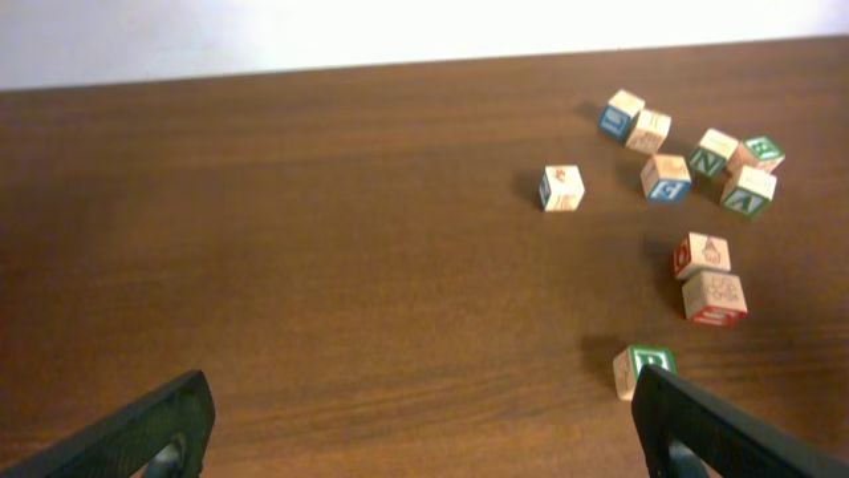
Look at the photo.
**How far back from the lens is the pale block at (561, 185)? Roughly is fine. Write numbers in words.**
fifteen inches

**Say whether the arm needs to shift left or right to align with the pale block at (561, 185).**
right

